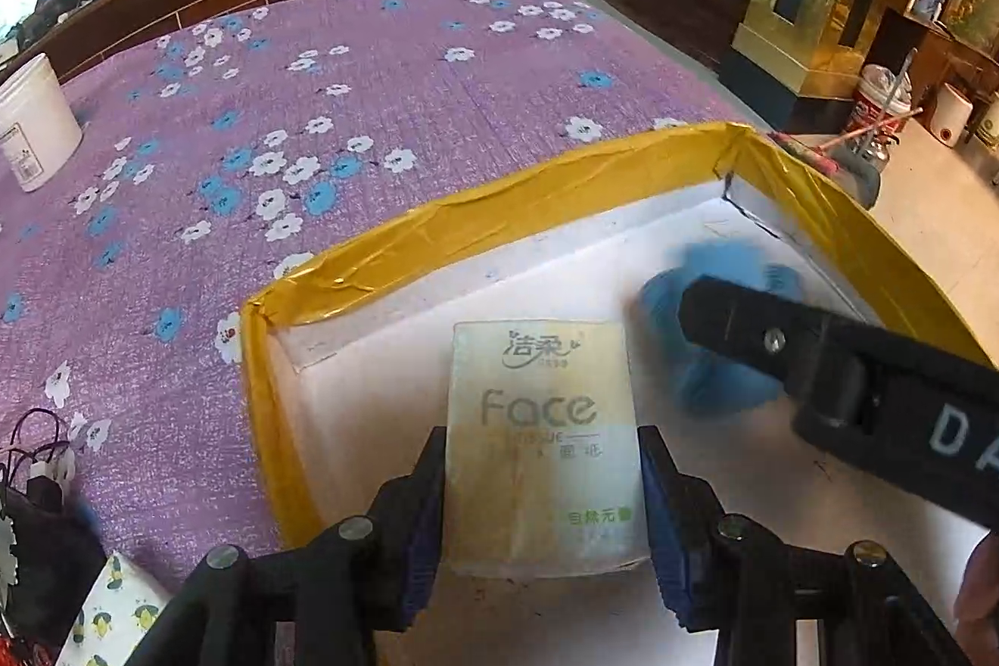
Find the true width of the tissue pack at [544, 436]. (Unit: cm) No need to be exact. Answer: 5 centimeters
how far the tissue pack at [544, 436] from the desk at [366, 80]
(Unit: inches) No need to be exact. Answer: 12 inches
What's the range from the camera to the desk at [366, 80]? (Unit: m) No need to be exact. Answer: 0.28 meters
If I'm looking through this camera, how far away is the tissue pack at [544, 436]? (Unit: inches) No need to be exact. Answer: 4 inches
